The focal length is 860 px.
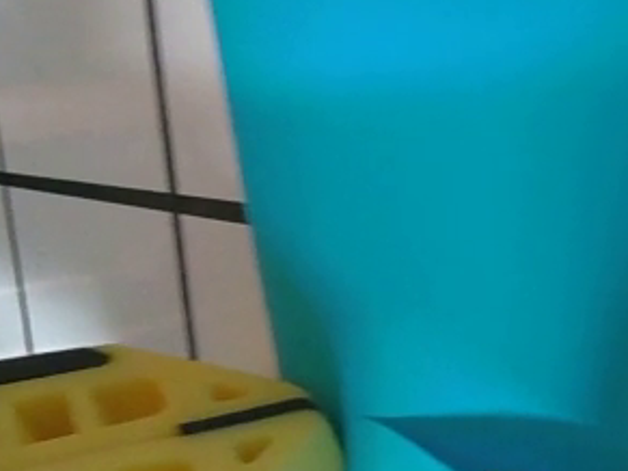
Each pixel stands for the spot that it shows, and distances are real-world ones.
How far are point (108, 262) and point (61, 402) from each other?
7.0cm

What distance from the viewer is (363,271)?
13.1 cm

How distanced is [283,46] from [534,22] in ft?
0.17

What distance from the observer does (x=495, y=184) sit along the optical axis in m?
0.11

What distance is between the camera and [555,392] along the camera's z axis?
0.10 metres

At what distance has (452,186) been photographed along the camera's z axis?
11.2 centimetres

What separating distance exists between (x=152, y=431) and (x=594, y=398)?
0.222 ft

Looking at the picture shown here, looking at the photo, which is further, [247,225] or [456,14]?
[247,225]

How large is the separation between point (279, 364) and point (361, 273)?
33mm

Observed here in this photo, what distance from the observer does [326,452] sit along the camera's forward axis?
0.14 metres

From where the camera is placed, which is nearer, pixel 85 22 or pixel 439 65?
pixel 439 65

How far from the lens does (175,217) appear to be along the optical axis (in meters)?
0.18

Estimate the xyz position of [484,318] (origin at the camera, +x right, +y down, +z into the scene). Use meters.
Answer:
(0.023, 0.011, 0.112)

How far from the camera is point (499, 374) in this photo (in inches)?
4.40

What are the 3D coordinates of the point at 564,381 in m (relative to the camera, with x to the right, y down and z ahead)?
(0.031, 0.018, 0.103)

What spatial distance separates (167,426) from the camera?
0.14 metres

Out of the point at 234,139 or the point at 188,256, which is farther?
the point at 188,256

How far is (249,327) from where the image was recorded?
16.3 centimetres

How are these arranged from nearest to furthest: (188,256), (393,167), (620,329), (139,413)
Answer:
(620,329) < (393,167) < (139,413) < (188,256)

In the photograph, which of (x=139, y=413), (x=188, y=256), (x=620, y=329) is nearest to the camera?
(x=620, y=329)

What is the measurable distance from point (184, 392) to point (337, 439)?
0.03 metres

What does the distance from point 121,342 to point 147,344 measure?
0.01 metres

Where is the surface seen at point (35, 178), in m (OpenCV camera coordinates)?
(-0.071, -0.015, 0.238)
